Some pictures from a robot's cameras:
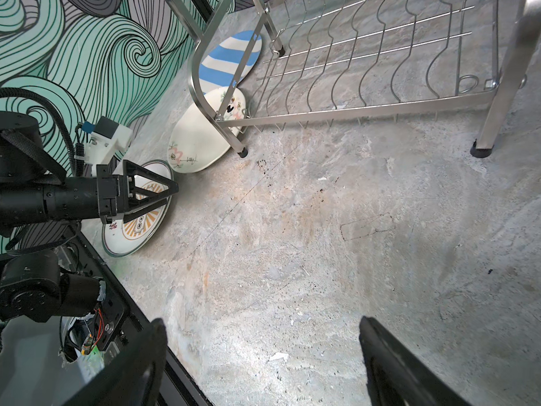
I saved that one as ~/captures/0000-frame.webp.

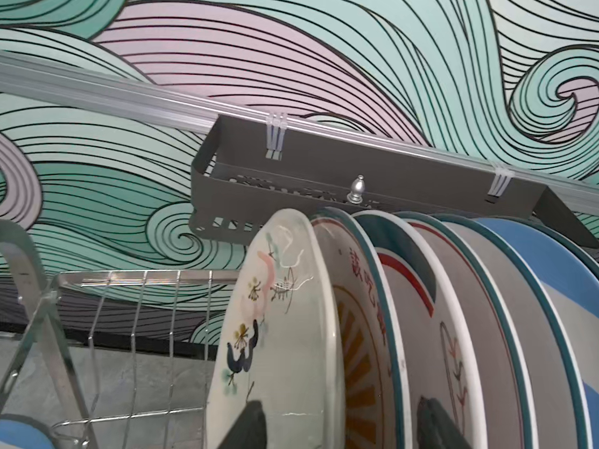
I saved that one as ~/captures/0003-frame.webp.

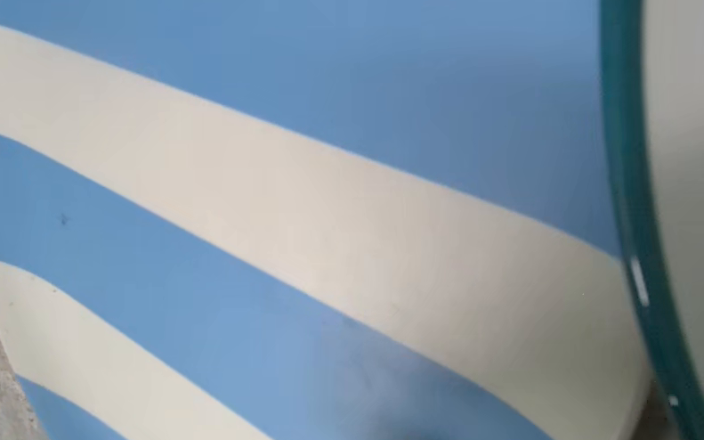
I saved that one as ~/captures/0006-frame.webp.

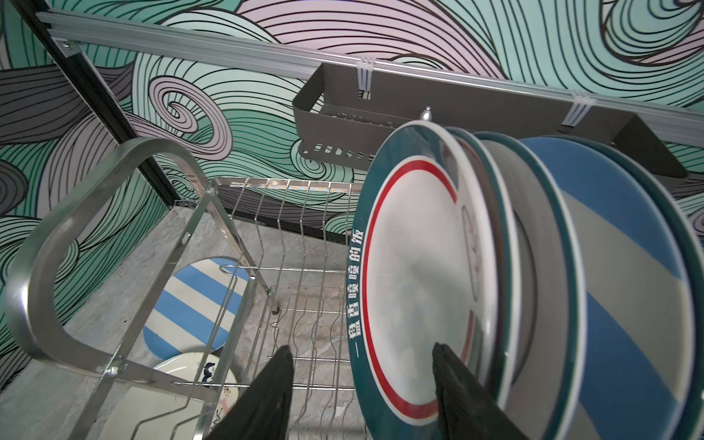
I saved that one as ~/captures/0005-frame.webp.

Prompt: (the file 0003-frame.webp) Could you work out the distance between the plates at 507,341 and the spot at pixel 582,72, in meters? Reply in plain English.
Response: Going straight from the plates at 507,341 to the spot at pixel 582,72 covers 0.40 metres.

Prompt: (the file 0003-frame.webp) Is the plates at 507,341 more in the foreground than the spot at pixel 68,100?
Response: yes

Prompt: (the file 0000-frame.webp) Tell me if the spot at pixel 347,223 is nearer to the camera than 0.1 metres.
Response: no

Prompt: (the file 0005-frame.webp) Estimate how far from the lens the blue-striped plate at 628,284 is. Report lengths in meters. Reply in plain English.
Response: The estimated depth of the blue-striped plate at 628,284 from the camera is 0.10 metres.

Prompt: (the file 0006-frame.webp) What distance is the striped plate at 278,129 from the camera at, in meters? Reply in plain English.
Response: The striped plate at 278,129 sits 0.12 metres from the camera.

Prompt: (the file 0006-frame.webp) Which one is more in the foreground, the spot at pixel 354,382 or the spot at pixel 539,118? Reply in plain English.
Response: Looking at the spot at pixel 354,382 and the spot at pixel 539,118, the camera sits closer to the spot at pixel 539,118.

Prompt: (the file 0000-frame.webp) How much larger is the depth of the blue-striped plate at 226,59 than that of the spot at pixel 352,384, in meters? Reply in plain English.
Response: Taking the spot at pixel 352,384 as the reference, the blue-striped plate at 226,59 is farther away by 0.35 metres.

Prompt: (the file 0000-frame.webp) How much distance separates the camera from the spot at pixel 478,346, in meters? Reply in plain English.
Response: The range from the camera to the spot at pixel 478,346 is 0.19 metres.

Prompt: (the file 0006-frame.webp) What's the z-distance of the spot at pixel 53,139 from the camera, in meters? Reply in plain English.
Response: The z-distance from the camera to the spot at pixel 53,139 is 0.18 metres.

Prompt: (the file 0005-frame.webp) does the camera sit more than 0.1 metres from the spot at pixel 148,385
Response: yes

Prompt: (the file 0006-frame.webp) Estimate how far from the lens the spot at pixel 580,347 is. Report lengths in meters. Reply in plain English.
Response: The image puts the spot at pixel 580,347 at a depth of 0.09 metres.

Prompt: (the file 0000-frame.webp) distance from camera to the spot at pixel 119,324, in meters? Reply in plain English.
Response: The camera is separated from the spot at pixel 119,324 by 0.36 metres.

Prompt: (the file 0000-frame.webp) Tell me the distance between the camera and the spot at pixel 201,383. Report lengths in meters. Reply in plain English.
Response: The spot at pixel 201,383 appears at a camera distance of 0.27 metres.

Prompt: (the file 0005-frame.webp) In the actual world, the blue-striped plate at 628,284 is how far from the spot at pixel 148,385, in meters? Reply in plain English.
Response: Straight-line distance, the blue-striped plate at 628,284 to the spot at pixel 148,385: 0.32 metres.

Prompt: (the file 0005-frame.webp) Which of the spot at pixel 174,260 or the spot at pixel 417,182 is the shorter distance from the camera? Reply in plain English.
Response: Of the spot at pixel 174,260 and the spot at pixel 417,182, nearest the camera position is the spot at pixel 417,182.

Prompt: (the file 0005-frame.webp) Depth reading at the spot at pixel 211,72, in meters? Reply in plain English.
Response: Along the camera's viewing axis, the spot at pixel 211,72 is 0.43 metres out.

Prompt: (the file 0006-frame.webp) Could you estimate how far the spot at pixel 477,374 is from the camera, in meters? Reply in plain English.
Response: The depth of the spot at pixel 477,374 is 0.10 metres.

